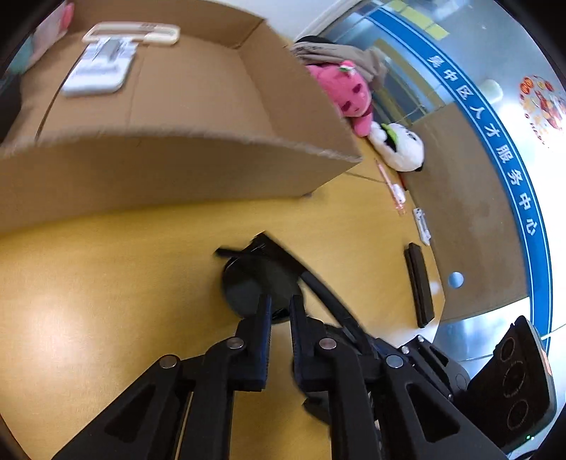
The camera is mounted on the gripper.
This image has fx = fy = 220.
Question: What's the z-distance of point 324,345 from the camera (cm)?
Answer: About 7.5cm.

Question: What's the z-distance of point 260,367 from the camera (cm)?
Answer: About 6.9cm.

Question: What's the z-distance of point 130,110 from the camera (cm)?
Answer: About 12.4cm.

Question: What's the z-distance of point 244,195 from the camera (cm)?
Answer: About 16.5cm.

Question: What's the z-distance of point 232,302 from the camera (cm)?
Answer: About 13.4cm.

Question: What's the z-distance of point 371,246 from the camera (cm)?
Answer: About 29.6cm.

